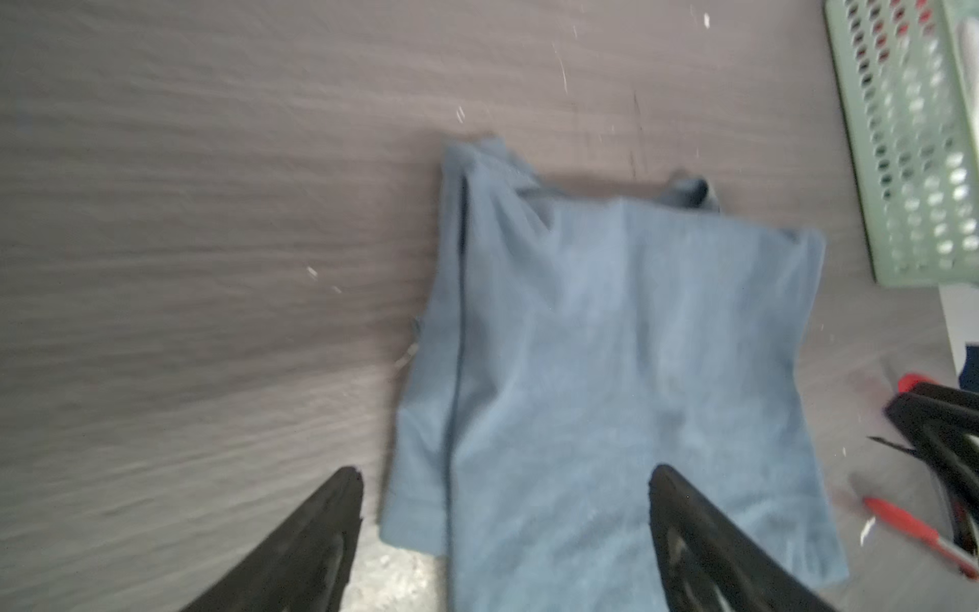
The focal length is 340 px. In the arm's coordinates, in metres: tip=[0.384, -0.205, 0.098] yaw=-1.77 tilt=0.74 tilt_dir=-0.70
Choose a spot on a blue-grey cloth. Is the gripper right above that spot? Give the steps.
Blue-grey cloth: pixel (613, 322)
Spot straight below the gripper: (432, 433)
Error right in the picture ≈ 0.096 m
Error up in the picture ≈ 0.051 m
Picture right, in the arm's axes = (cos(yaw), sin(yaw)) = (cos(-1.77), sin(-1.77)) = (-0.198, -0.980)
Picture up, in the arm's axes = (-sin(yaw), cos(yaw)) = (0.980, -0.198)
Move = error right × picture right + error up × picture up = 0.096 × (-0.198, -0.980) + 0.051 × (0.980, -0.198) = (0.031, -0.104) m
Target = tip + move = (0.384, -0.205) + (0.031, -0.104) = (0.415, -0.309) m
Distance to move = √(0.031² + (-0.104)²) = 0.109 m
Lined up (within 0.02 m)? 0.109 ≥ 0.02, so no
